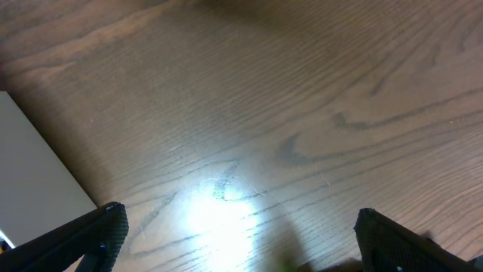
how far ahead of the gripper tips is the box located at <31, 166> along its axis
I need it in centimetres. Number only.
14.0
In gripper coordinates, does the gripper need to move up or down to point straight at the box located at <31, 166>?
down
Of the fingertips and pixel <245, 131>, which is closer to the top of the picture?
pixel <245, 131>
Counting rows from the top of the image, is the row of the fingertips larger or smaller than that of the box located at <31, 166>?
larger
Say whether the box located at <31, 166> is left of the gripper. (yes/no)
yes
